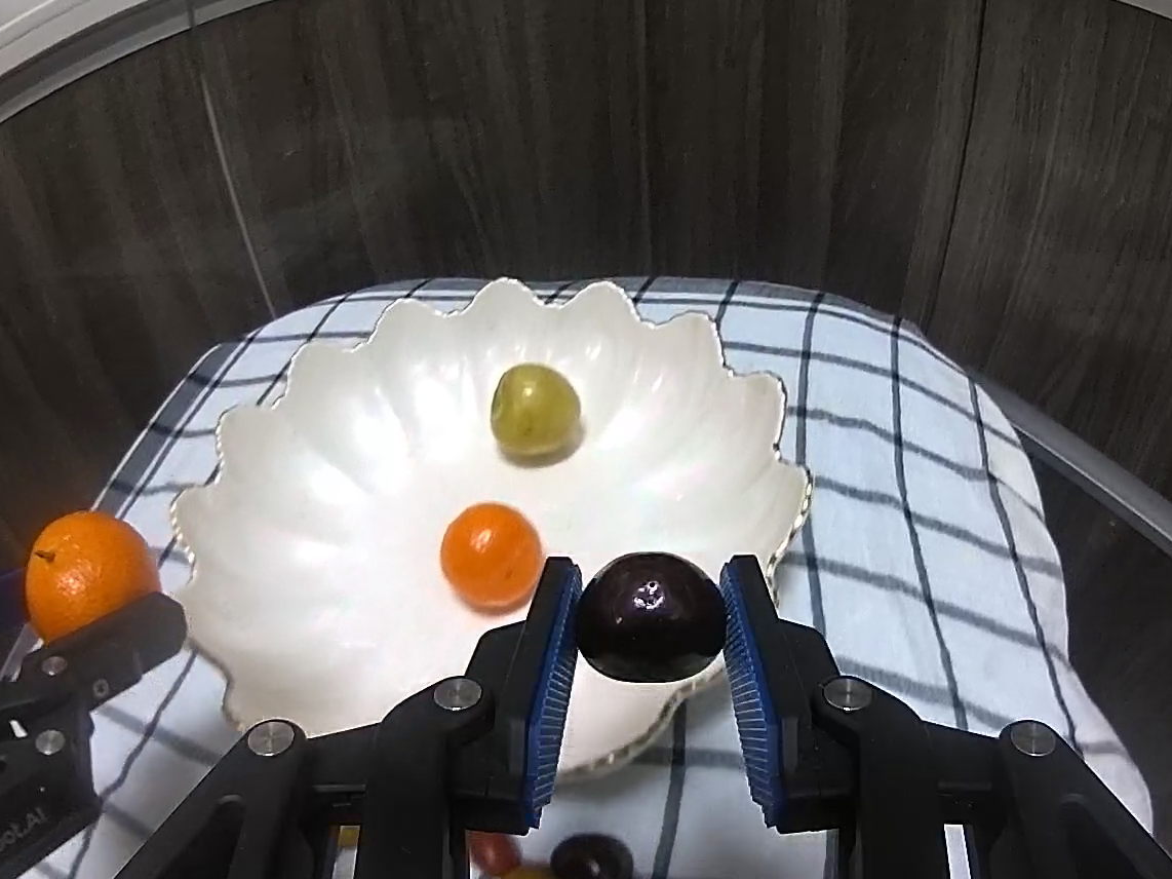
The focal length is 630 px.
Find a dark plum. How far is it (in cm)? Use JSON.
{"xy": [651, 615], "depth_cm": 10.7}
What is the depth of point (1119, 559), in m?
0.387
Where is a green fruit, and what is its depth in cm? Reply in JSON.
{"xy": [535, 410], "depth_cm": 31.1}
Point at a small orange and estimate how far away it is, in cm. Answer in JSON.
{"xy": [491, 553], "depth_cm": 24.7}
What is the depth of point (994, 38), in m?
0.321
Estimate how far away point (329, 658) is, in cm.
23.8
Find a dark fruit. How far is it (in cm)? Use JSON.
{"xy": [591, 867], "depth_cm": 16.7}
